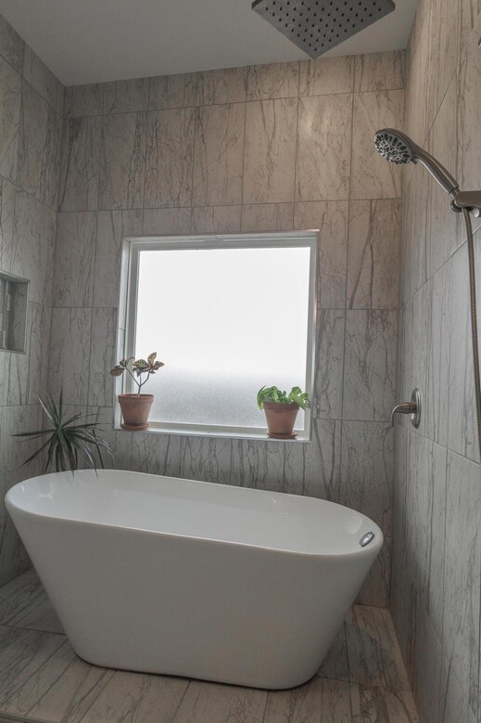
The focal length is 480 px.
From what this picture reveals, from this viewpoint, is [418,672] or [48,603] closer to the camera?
[418,672]

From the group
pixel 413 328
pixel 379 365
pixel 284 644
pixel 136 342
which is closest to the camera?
pixel 284 644

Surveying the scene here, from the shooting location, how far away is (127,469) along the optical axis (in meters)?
2.78

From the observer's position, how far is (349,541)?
6.55ft

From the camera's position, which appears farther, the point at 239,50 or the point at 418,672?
the point at 239,50

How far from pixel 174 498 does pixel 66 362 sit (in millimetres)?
1093

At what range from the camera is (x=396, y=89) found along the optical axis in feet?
8.50

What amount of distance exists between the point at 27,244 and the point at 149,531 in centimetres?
185

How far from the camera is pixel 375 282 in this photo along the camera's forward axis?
2.55 metres

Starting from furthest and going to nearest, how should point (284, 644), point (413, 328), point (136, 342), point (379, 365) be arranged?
point (136, 342), point (379, 365), point (413, 328), point (284, 644)

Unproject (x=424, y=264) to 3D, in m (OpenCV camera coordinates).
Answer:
(0.72, -0.38, 1.90)

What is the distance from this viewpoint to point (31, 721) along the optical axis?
1.55 meters

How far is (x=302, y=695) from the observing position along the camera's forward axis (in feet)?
5.70

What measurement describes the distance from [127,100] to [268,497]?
8.10 feet

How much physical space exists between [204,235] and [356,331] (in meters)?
1.03

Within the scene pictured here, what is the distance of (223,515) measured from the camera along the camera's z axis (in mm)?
2397

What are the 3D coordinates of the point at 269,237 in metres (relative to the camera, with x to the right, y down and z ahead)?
(0.16, -0.71, 2.75)

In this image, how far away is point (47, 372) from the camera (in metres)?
2.90

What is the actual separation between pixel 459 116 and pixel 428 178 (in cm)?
46

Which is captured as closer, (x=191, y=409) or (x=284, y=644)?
(x=284, y=644)

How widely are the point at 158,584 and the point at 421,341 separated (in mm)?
1345

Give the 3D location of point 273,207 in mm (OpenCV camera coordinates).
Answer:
(187, -860, 2692)

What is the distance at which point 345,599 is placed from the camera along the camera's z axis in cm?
162
